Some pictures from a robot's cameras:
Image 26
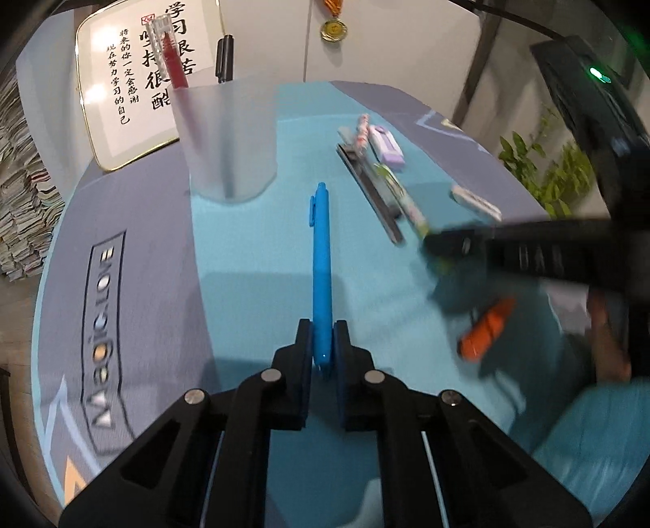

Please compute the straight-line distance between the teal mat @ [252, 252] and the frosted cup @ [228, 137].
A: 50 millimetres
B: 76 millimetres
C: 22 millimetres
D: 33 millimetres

B

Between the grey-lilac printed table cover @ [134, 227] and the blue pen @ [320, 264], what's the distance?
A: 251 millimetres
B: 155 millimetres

B

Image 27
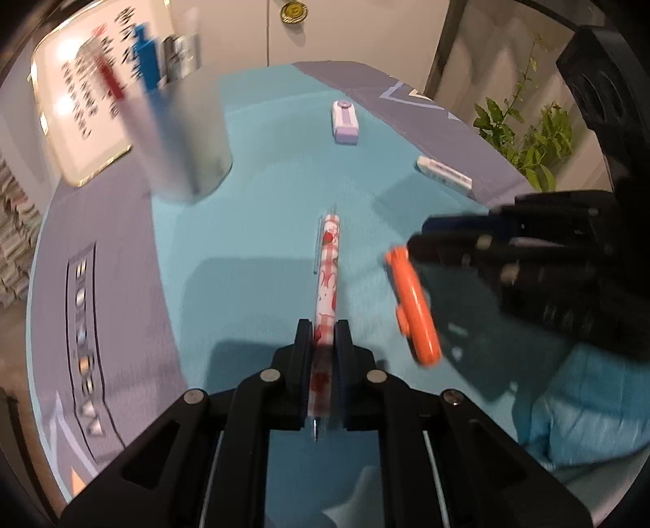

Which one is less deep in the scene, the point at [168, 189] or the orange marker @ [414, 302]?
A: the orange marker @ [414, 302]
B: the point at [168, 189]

A

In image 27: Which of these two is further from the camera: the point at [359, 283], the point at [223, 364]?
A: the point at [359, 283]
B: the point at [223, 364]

A

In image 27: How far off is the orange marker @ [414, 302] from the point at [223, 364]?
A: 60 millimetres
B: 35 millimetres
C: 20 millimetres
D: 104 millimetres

D

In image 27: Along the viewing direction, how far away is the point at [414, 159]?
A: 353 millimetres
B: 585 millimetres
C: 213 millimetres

C

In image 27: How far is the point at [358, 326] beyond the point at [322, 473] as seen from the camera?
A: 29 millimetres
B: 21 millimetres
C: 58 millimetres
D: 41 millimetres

D

